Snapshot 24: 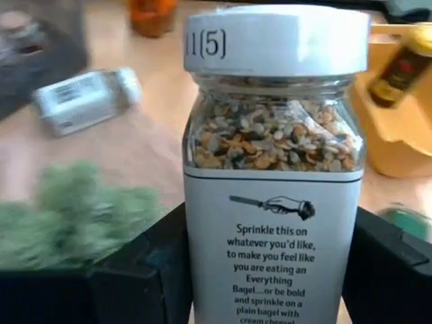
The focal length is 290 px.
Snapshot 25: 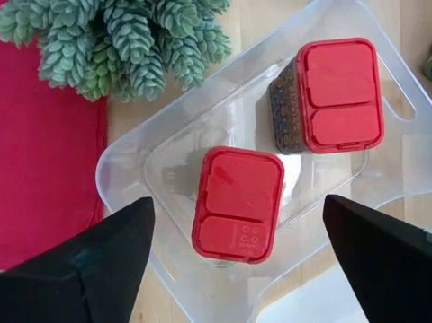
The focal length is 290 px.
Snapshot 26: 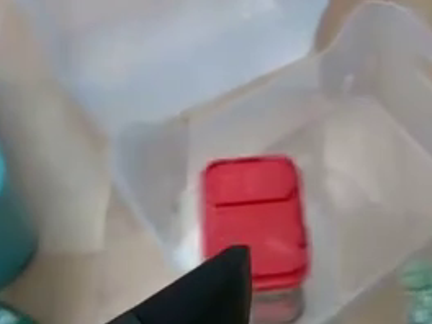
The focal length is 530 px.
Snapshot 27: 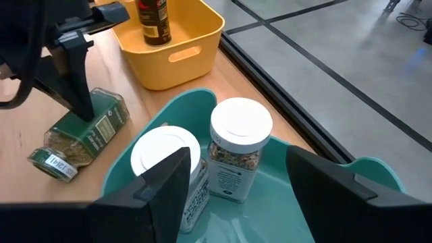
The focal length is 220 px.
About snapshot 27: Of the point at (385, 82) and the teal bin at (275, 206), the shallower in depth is the teal bin at (275, 206).
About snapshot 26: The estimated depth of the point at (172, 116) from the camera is 37.8 centimeters.
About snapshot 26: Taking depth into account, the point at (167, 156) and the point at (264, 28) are 12.8 centimeters apart.
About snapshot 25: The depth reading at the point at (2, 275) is 4.0 centimeters.
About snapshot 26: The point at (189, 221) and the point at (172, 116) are 8.0 centimeters apart.
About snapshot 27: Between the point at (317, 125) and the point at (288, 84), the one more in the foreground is the point at (317, 125).
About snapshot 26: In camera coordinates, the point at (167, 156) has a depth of 36.3 centimeters.
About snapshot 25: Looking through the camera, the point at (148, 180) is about 25.6 centimeters away.
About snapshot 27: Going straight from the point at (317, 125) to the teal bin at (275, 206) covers 11.8 centimeters.
